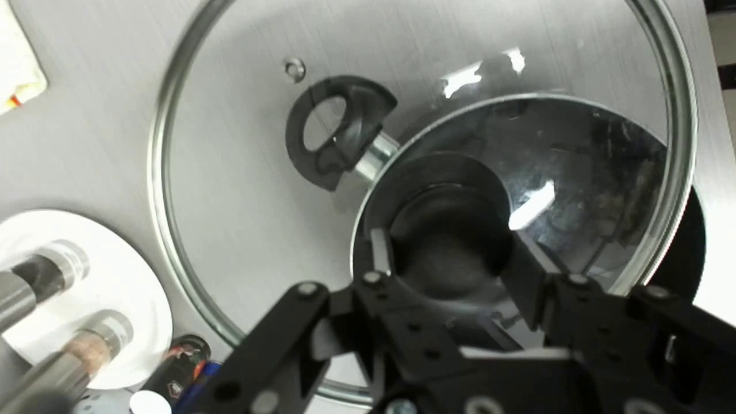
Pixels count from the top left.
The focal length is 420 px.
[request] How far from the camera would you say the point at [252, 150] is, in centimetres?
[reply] 41.5 centimetres
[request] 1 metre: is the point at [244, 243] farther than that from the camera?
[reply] nope
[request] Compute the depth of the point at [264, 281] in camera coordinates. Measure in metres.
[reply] 0.462 metres
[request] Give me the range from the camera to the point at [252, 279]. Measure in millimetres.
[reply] 462 millimetres
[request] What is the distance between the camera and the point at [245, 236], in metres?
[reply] 0.446 metres
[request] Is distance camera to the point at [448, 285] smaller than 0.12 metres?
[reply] nope
